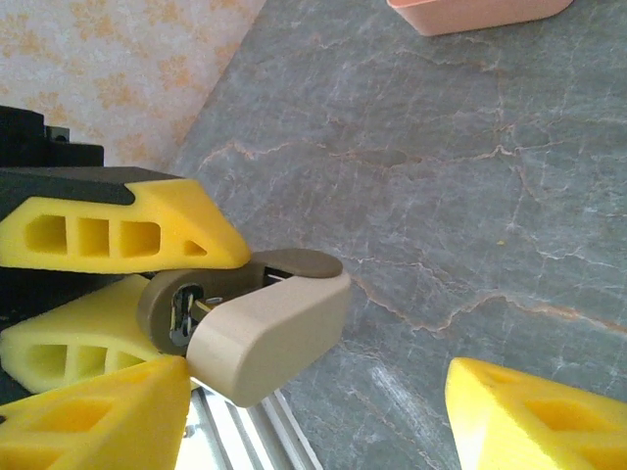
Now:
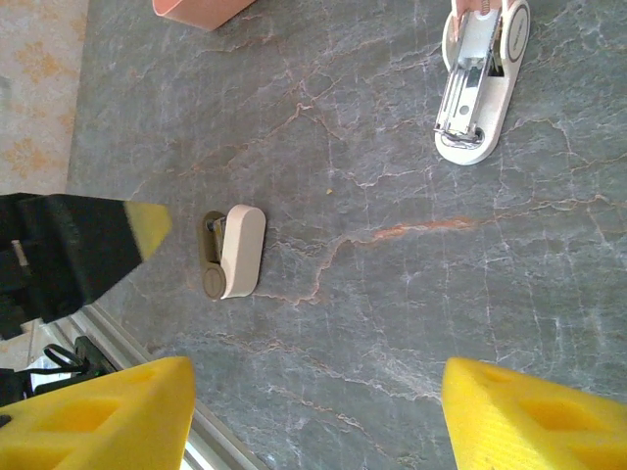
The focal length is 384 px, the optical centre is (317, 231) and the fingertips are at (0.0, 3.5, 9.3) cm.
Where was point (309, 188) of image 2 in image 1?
[477, 229]
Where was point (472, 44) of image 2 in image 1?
out of view
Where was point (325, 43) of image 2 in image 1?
[557, 101]
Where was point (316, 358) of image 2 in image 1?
[417, 389]
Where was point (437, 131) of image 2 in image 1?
out of view
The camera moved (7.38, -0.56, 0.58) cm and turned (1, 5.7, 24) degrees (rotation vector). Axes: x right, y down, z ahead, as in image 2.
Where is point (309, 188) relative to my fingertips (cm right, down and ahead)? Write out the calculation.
In image 1: (477, 229)
Lens distortion: small
Corrected for the turn = (477, 229) rotated by (-1, -5.7, -24) degrees = (422, 181)
Disparity in x = 422 − 309 = 113 px
Pixels from centre = 422 − 317 = 105 px
Depth = (focal length × move right − pixels from centre × move ahead) ÷ disparity = (384 × 7.38 − 105 × 0.58) ÷ 113 = (2833.92 − 60.9) ÷ 113 = 2773.02 ÷ 113 = 24.5 cm
Right of the camera = (x − centre x) × depth ÷ focal length = (309 − 317) × 24.5 ÷ 384 = -0.5 cm
Down from the camera = (y − centre y) × depth ÷ focal length = (188 − 231) × 24.5 ÷ 384 = -2.7 cm
From the fingertips = (right, down, depth) − fingertips = (-0.5, -2.7, 24.5) − (0.0, 3.5, 9.3) = (-0.5, -6.2, 15.2) cm
Between the fingers? no
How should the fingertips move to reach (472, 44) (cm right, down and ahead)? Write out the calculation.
In image 1: out of view, so can't triangulate
Depth ≈ 15.9 cm
Right of the camera = (x − centre x) × depth ÷ focal length = (472 − 317) × 15.9 ÷ 384 = 6.4 cm
Down from the camera = (y − centre y) × depth ÷ focal length = (44 − 231) × 15.9 ÷ 384 = -7.7 cm
From the fingertips = (right, down, depth) − fingertips = (6.4, -7.7, 15.9) − (0.0, 3.5, 9.3) = (6.4, -11.2, 6.6) cm
Between the fingers? no
